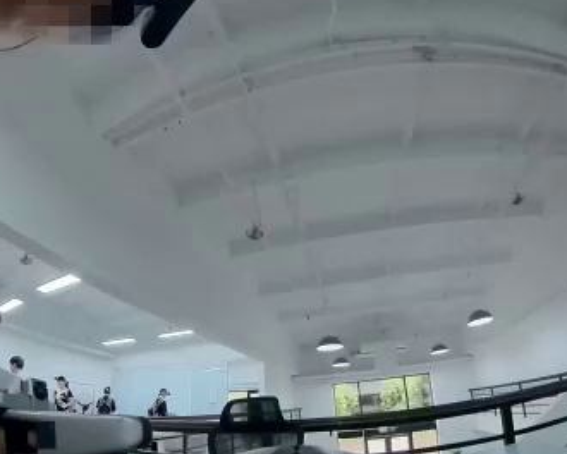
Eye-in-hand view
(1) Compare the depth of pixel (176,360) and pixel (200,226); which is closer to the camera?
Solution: Pixel (200,226).
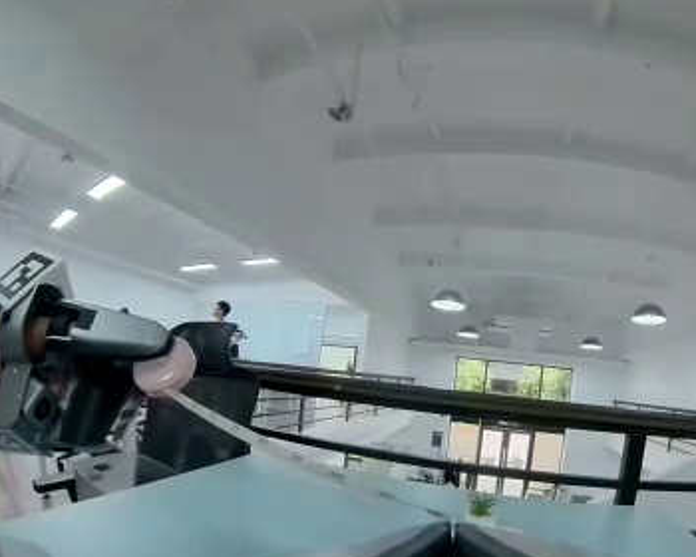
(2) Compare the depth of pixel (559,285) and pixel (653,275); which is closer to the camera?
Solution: Pixel (653,275).
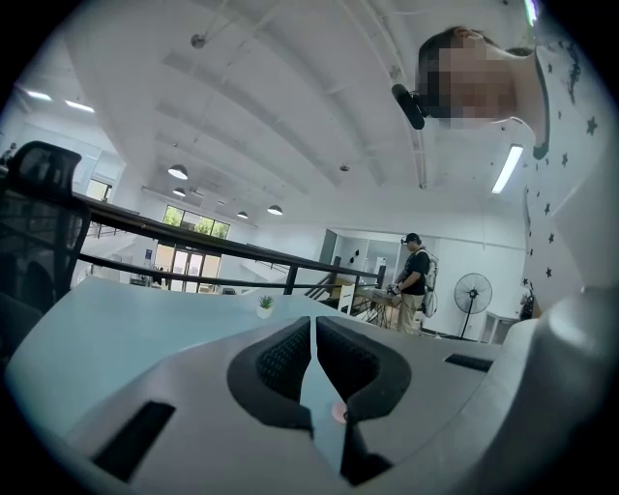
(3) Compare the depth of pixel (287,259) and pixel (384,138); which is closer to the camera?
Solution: Pixel (287,259).
